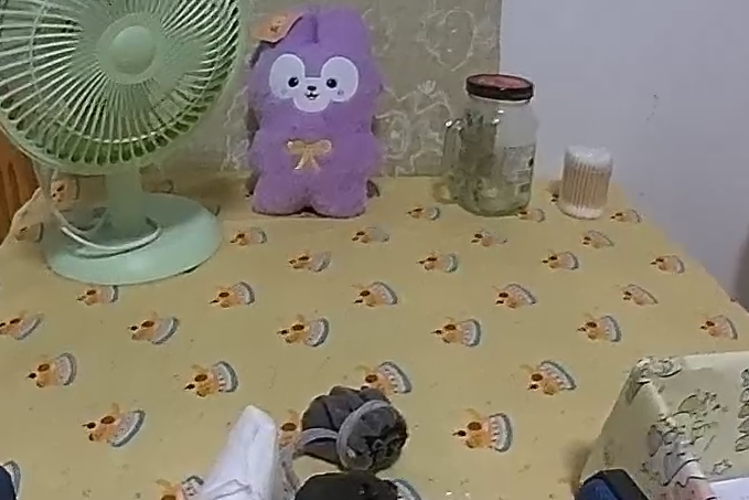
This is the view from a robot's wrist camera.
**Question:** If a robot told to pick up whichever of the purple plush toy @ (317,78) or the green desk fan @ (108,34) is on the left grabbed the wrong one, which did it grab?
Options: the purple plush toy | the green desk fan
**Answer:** the purple plush toy

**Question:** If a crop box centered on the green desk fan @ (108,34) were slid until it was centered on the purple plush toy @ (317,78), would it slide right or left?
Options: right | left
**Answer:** right

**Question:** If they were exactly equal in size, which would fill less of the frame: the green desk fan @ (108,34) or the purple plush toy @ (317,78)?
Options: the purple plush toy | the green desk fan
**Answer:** the purple plush toy

